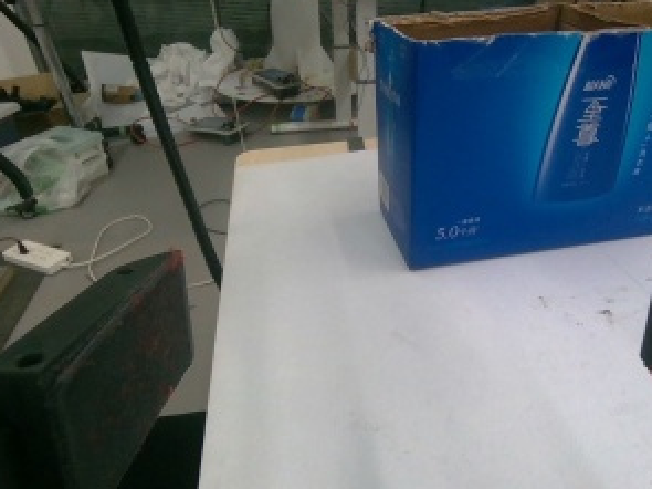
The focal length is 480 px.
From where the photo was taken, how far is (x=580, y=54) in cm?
27.3

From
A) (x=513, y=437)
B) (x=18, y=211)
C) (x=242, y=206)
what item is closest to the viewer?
(x=513, y=437)

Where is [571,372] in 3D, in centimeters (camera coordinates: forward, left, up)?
(25.2, -13.4, -7.0)

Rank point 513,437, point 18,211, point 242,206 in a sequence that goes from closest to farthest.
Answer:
point 513,437
point 242,206
point 18,211

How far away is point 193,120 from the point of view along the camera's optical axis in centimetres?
283.4

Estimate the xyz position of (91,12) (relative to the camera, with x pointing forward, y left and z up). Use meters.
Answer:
(2.761, 1.287, 1.284)

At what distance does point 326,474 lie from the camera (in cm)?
22.3

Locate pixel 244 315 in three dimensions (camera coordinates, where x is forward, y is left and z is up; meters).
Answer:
(0.323, 0.053, -0.046)

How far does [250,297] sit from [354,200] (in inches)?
5.93

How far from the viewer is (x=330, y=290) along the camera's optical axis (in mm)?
333

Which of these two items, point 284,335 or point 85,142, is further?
point 85,142

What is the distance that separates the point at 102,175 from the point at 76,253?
675 mm

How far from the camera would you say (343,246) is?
0.379 metres

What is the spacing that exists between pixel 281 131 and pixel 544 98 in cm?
240.3

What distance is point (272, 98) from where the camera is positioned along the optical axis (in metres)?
2.746

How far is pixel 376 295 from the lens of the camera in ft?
1.063

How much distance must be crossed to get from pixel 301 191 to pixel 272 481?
29.0 cm

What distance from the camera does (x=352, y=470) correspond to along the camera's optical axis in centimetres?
22.3

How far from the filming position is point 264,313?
0.322m

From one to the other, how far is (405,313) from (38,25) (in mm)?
2557

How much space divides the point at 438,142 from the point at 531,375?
0.481 ft

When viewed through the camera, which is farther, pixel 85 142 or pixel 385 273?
pixel 85 142
